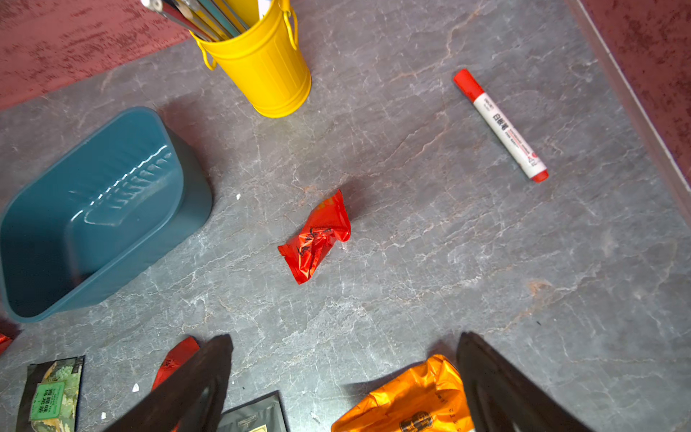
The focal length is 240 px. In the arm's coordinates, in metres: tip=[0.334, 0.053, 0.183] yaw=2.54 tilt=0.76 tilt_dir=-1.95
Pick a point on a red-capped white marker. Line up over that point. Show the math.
Red-capped white marker: at (500, 125)
Spot straight below the gripper: (375, 309)
Error right in the picture ≈ 0.141 m
Error up in the picture ≈ 0.179 m
Picture right, in the arm's axes = (cos(yaw), sin(yaw)) = (cos(2.54), sin(2.54)) = (-0.824, 0.566)
Picture up, in the arm's axes = (-sin(yaw), cos(yaw)) = (-0.566, -0.824)
Move = error right × picture right + error up × picture up = 0.141 × (-0.824, 0.566) + 0.179 × (-0.566, -0.824) = (-0.217, -0.068) m
Target = tip + move = (0.334, 0.053) + (-0.217, -0.068) = (0.117, -0.015) m
Distance to move = √((-0.217)² + (-0.068)²) = 0.227 m
Lined up already (within 0.02 m)? 0.227 ≥ 0.02, so no
